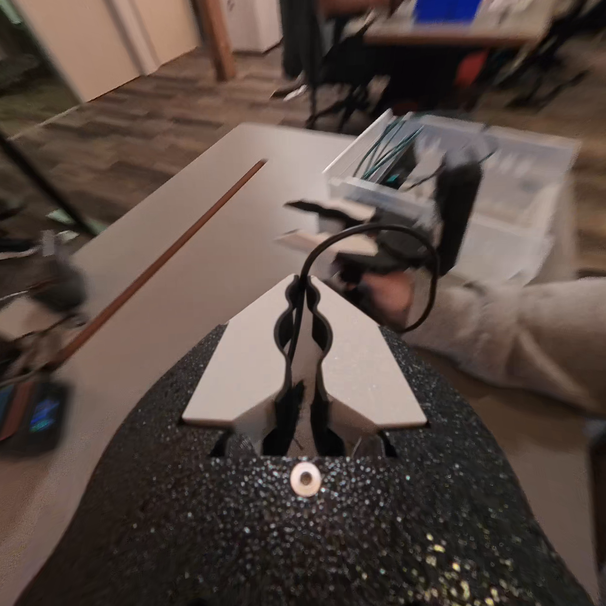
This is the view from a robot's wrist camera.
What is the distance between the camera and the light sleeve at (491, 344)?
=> 10.1 inches.
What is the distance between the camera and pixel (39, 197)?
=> 75.7 inches.
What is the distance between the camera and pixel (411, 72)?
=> 58.7 inches.
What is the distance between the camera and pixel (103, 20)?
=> 112.4 inches.
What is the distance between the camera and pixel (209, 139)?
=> 87.5 inches.
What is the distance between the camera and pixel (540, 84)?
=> 87.2 inches.
